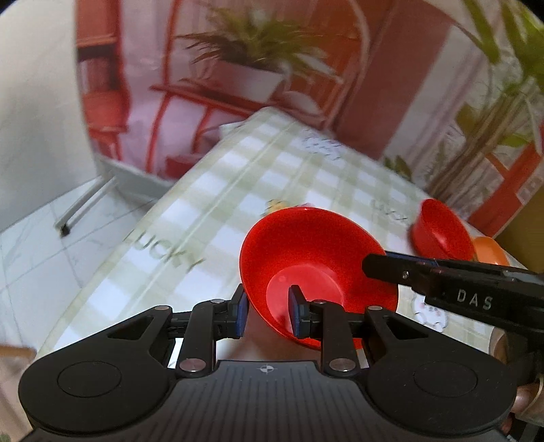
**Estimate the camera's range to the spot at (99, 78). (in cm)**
45.1 cm

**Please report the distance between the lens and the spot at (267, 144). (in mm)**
386 mm

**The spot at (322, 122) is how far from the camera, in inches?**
19.6 in

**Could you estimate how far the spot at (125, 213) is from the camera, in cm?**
77.0 cm

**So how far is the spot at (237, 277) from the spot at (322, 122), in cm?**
40.5 cm

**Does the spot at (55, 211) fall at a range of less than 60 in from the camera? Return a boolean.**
true

